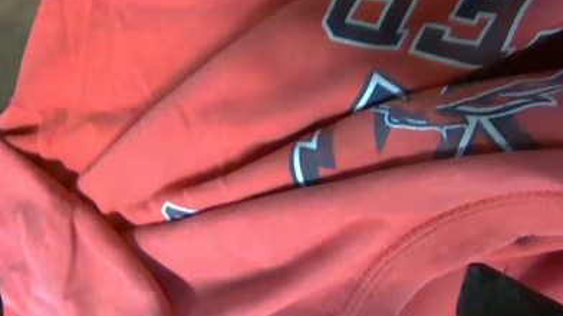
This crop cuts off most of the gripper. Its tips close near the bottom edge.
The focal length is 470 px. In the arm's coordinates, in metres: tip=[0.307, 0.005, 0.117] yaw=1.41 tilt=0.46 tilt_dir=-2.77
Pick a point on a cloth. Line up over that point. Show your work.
Cloth: pixel (305, 128)
Going straight down, the gripper lands at: (286, 212)
Error right in the image ≈ 0.007 m
Error up in the image ≈ 0.034 m
Image right, in the arm's axes = (cos(yaw), sin(yaw)) = (cos(1.41), sin(1.41)) = (0.160, 0.987)
Image up, in the arm's axes = (-sin(yaw), cos(yaw)) = (-0.987, 0.160)
Move = error right · image right + error up · image up = 0.007 · (0.160, 0.987) + 0.034 · (-0.987, 0.160) = (-0.032, 0.012) m
Target = tip + move = (0.307, 0.005) + (-0.032, 0.012) = (0.275, 0.017) m
Length of the move = √((-0.032)² + 0.012²) = 0.034 m
Lined up before the move (within 0.02 m)? 0.034 ≥ 0.02, so no
